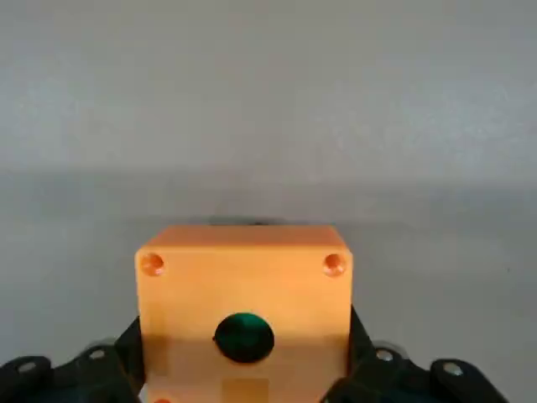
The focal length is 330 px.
Where in the image do you see a green button, and how far from the camera (in cm)?

245,337, 12.2 cm

Point to the orange button box.

243,294

